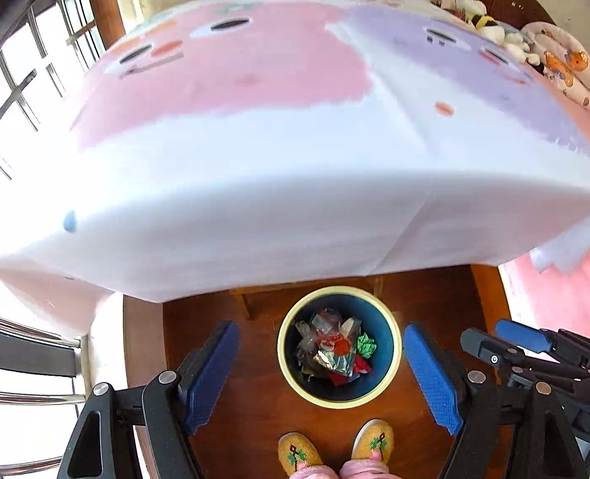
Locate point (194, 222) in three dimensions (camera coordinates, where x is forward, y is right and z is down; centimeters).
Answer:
(12.2, -5.0, -0.9)

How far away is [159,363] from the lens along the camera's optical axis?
513mm

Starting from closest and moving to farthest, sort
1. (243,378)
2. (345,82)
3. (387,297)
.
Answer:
(345,82), (243,378), (387,297)

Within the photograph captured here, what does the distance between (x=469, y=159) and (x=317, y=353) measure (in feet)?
1.731

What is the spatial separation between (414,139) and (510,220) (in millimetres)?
109

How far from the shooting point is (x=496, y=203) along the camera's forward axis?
0.125m

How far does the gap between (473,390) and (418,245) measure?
12.6 cm

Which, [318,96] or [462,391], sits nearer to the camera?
[462,391]

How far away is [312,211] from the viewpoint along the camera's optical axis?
0.123m

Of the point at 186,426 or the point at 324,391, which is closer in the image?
the point at 186,426

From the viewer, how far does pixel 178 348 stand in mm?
657

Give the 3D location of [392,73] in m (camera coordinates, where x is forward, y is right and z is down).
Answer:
(0.154, 0.068, -0.126)

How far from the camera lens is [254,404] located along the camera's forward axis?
0.604 metres

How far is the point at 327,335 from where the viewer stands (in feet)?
1.840

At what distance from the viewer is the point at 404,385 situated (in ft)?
2.002

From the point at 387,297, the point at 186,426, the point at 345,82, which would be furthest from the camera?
the point at 387,297

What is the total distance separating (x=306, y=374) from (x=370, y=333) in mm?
185

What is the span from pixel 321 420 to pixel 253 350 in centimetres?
27.7

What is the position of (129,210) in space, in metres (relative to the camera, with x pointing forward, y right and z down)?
(0.110, -0.084, -0.016)

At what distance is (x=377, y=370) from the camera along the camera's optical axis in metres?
0.479

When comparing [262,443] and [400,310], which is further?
[400,310]

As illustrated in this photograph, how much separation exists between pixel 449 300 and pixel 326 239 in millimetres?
746

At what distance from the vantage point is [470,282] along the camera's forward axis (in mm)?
714
